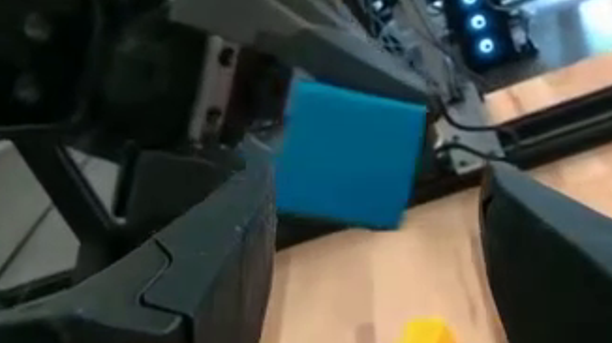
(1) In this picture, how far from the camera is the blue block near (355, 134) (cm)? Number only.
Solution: 14.1
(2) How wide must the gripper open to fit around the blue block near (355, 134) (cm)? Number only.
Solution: 3.0
